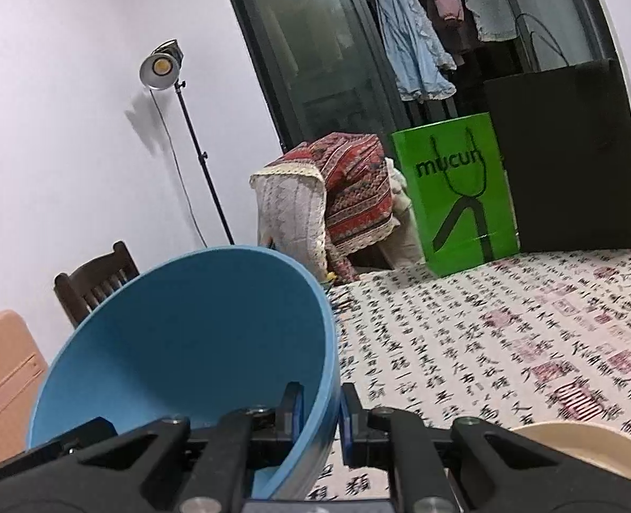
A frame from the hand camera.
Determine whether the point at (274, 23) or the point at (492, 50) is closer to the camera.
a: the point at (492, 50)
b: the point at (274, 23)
b
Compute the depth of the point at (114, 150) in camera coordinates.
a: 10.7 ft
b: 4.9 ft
b
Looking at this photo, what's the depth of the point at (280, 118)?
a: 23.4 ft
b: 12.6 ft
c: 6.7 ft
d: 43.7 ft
c
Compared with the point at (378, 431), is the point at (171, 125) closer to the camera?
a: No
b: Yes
a
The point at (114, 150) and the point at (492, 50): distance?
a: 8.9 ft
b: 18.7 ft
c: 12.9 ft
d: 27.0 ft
a
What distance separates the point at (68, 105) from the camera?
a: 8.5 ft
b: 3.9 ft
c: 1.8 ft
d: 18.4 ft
b
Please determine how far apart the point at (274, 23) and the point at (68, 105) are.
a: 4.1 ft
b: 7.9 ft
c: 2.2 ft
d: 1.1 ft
a
